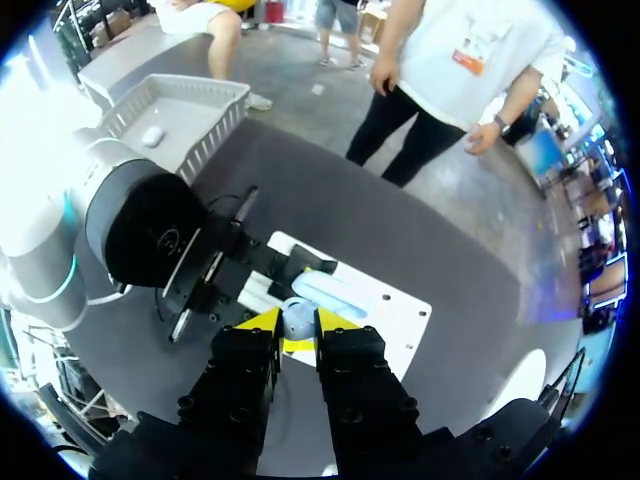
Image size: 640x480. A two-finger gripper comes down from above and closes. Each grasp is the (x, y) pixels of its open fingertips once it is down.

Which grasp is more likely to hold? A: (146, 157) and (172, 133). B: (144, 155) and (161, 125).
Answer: B

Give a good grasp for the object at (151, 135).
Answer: [[141, 149], [167, 128]]

